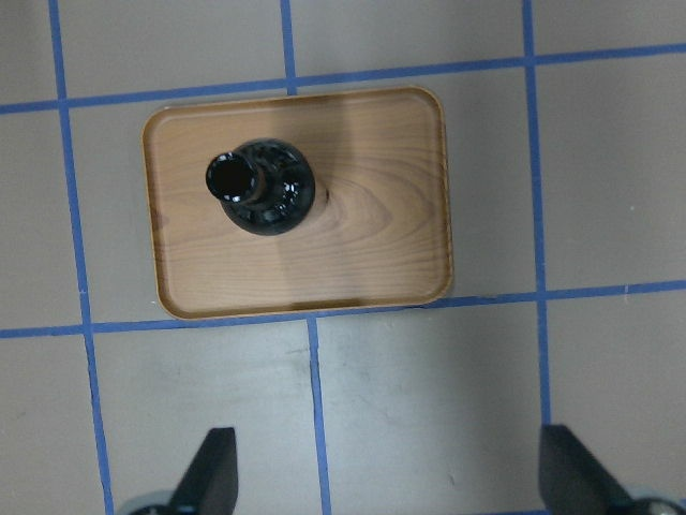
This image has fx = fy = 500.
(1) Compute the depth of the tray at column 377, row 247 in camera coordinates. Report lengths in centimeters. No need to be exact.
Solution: 52 centimeters
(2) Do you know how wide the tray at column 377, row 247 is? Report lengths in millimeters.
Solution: 220 millimeters
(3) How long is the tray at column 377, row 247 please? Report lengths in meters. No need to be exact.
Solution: 0.31 meters
